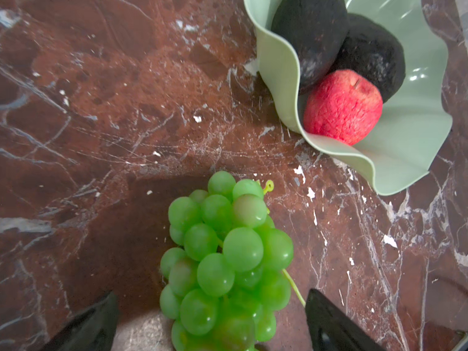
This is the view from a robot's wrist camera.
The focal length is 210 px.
To get to the dark pebbly avocado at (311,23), must the pale green fruit bowl at (391,157) move right or left in the picture?
Answer:
left
Which side should the gripper move toward to decrease its distance from the red apple?
Answer:
right
In this photo, which way must the red apple travel vertically to reach the dark pebbly avocado: up or down?
Answer:
up
In the frame, which way do you look from the dark pebbly avocado to find the pale green fruit bowl at (391,157): down or up?
Answer:
down
